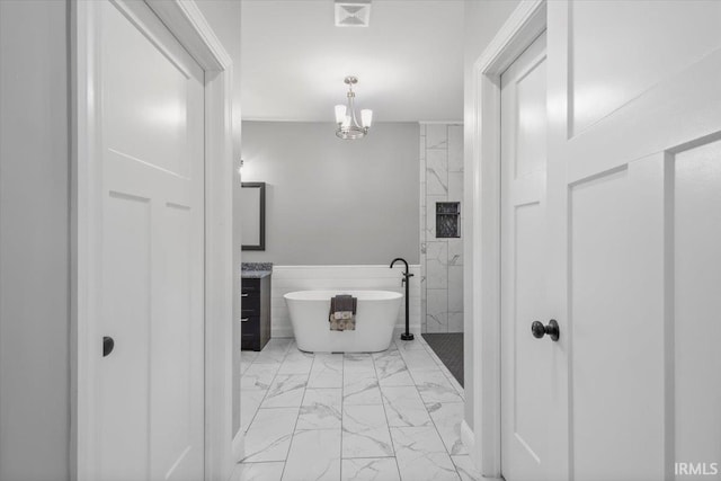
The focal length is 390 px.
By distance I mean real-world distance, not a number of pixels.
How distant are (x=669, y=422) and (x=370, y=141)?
4390mm

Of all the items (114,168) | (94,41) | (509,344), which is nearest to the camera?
(94,41)

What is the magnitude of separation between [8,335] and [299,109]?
399 cm

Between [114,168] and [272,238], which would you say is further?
[272,238]

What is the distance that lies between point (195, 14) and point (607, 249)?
4.85 ft

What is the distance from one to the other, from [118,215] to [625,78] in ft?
4.12

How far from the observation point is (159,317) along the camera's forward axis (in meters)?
1.32

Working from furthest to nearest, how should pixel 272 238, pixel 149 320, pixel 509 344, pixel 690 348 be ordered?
pixel 272 238 > pixel 509 344 > pixel 149 320 > pixel 690 348

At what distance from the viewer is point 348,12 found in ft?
7.98

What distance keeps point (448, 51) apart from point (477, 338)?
2236 mm

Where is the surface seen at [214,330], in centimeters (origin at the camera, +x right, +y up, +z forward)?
(-63, -39, 168)

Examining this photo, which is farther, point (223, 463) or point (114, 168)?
point (223, 463)

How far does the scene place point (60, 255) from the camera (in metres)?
0.77

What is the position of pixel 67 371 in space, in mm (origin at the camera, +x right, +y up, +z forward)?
(-592, -264, 789)

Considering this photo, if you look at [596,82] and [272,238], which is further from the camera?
[272,238]

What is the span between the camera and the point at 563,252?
40.3 inches

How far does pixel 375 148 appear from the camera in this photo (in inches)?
188

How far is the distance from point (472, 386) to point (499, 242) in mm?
732

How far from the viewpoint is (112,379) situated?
1040 millimetres

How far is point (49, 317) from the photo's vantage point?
74 cm

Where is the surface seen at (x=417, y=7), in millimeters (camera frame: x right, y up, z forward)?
(353, 1446, 2426)

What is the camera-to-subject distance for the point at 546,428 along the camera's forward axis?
139 centimetres

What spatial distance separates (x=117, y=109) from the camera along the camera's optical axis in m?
1.07
